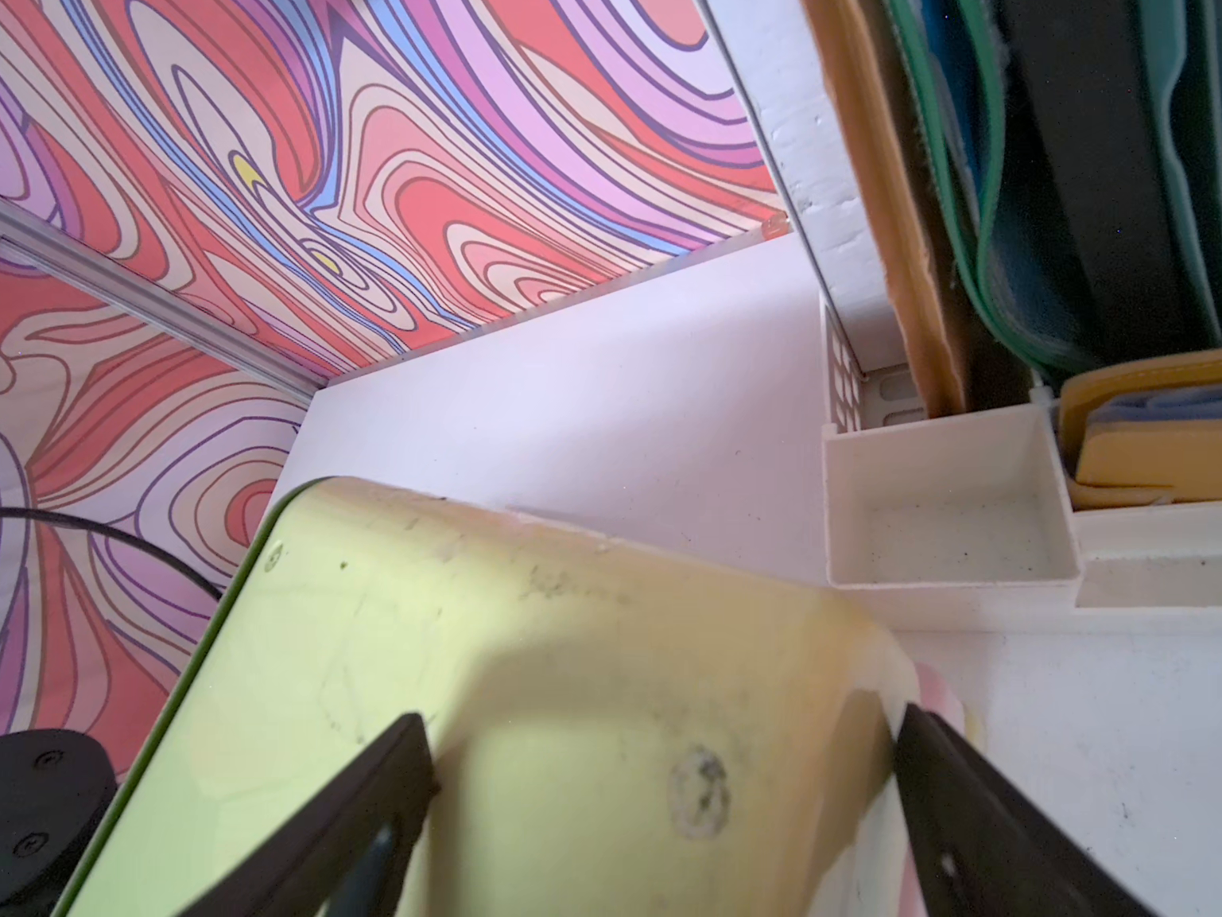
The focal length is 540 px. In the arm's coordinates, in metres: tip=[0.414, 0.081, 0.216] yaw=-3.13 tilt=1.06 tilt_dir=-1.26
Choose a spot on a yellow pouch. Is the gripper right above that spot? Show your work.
Yellow pouch: pixel (1136, 464)
Spot straight below the gripper: (677, 745)
Error right in the image ~ 0.110 m
Error up in the image ~ 0.081 m
Image right, in the arm's axes = (cos(yaw), sin(yaw)) = (cos(-3.13), sin(-3.13)) = (-1.000, -0.012)
Image up, in the arm's axes = (-sin(yaw), cos(yaw)) = (0.012, -1.000)
Move = error right * image right + error up * image up = 0.110 * (-1.000, -0.012) + 0.081 * (0.012, -1.000) = (-0.109, -0.082) m
New position = tip + move = (0.414, 0.081) + (-0.109, -0.082) = (0.305, -0.001) m
Distance to move = sqrt((-0.109)**2 + (-0.082)**2) = 0.136 m
Lined up (within 0.02 m)? 0.136 >= 0.02, so no
